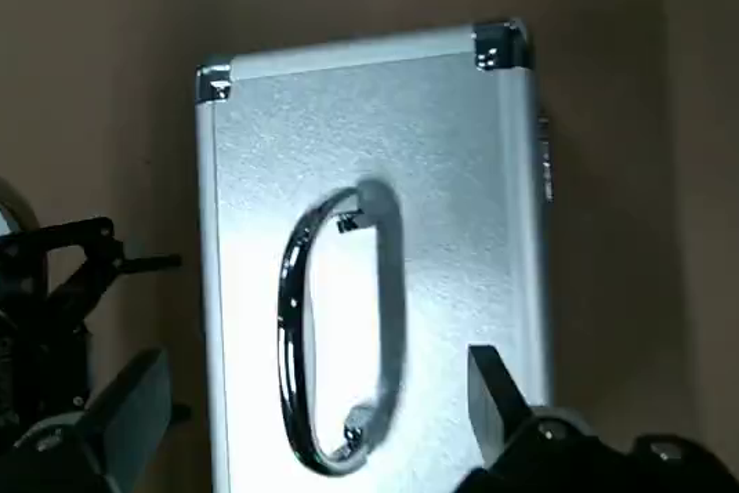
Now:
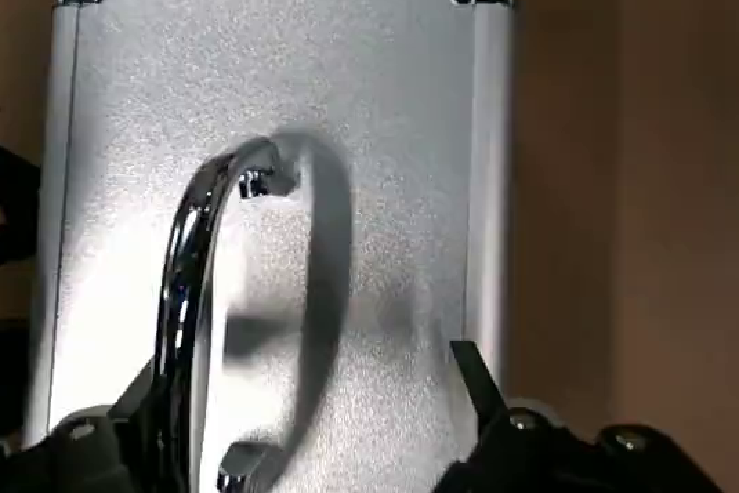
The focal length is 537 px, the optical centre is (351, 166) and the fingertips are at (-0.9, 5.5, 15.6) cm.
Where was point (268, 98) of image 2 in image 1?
[351, 156]
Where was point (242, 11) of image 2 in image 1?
[326, 94]
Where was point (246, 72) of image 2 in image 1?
[333, 138]
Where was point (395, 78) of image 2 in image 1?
[442, 132]
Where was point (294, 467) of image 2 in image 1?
[397, 423]
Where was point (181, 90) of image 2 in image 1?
[289, 156]
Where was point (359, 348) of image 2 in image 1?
[435, 335]
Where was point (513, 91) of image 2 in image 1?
[534, 132]
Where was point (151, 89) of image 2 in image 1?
[268, 157]
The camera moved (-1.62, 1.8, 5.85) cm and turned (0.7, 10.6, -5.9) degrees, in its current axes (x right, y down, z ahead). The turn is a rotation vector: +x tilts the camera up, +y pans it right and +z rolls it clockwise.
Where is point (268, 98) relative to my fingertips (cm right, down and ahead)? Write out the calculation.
Same point in image 1: (351, 156)
Lens distortion: small
Corrected for the turn = (351, 156) rotated by (-0.7, -10.6, 5.9) degrees = (251, 157)
Disparity in y = 157 - 98 = 59 px
Pixels from centre = 157 - 166 = -9 px
Depth = (focal length * move down - pixels from centre * move ahead) / disparity = (537 * 1.8 - (-9) * 5.85) / 59 = (966.6 - (-52.65)) / 59 = 1019.25 / 59 = 17.3 cm
Right of the camera = (x - centre x) * depth / focal length = (268 - 351) * 17.3 / 537 = -2.7 cm
Down from the camera = (y - centre y) * depth / focal length = (98 - 166) * 17.3 / 537 = -2.2 cm
Offset = (right, down, depth) - fingertips = (-2.7, -2.2, 17.3) - (-0.9, 5.5, 15.6) = (-1.8, -7.7, 1.7) cm
Between the fingers? no
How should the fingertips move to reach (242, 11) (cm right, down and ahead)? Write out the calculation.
Same point in image 1: (326, 94)
Lens distortion: small
Corrected for the turn = (326, 94) rotated by (-0.7, -10.6, 5.9) degrees = (232, 92)
Disparity in y = 92 - 11 = 81 px
Pixels from centre = 92 - 166 = -74 px
Depth = (focal length * move down - pixels from centre * move ahead) / disparity = (537 * 1.8 - (-74) * 5.85) / 81 = (966.6 - (-432.9)) / 81 = 1399.5 / 81 = 17.3 cm
Right of the camera = (x - centre x) * depth / focal length = (242 - 351) * 17.3 / 537 = -3.5 cm
Down from the camera = (y - centre y) * depth / focal length = (11 - 166) * 17.3 / 537 = -5.0 cm
Offset = (right, down, depth) - fingertips = (-3.5, -5.0, 17.3) - (-0.9, 5.5, 15.6) = (-2.6, -10.5, 1.7) cm
Between the fingers? no
